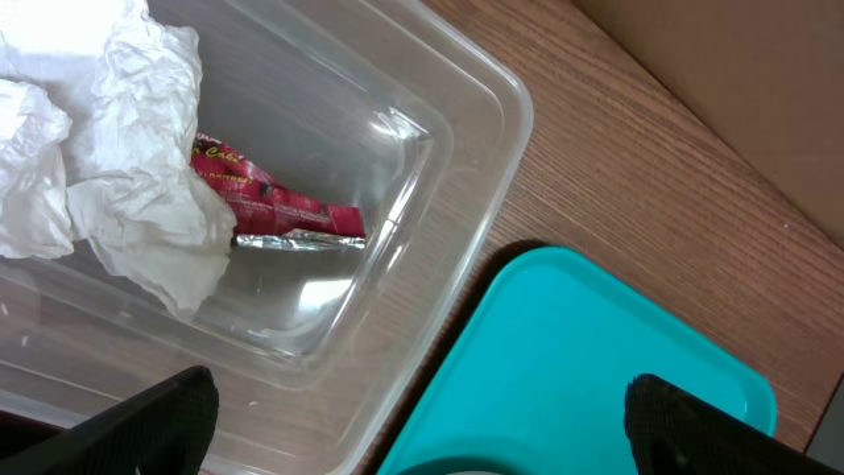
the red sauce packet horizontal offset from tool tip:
left: 70 mm
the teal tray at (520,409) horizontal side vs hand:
right
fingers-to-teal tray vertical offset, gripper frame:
down: 176 mm
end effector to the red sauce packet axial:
128 mm
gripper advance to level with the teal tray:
154 mm
